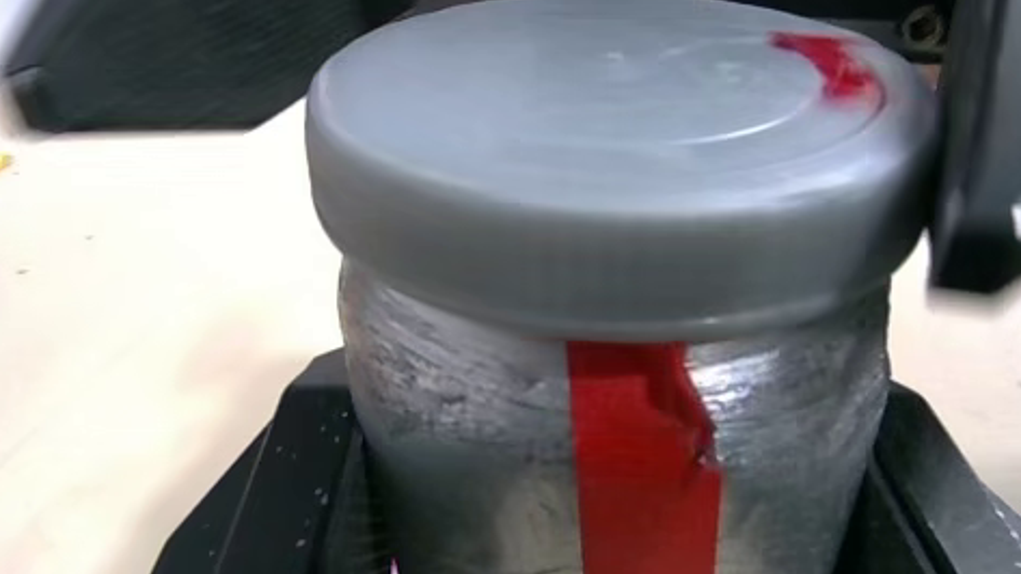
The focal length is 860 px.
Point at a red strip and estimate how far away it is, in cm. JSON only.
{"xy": [642, 426], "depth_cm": 5.7}
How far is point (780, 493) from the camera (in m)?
0.061
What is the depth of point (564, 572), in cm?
6.4
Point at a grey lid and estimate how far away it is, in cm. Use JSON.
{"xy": [560, 165], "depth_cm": 5.6}
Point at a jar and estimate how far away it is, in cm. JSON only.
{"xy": [594, 387], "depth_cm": 5.7}
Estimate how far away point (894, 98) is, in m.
0.064
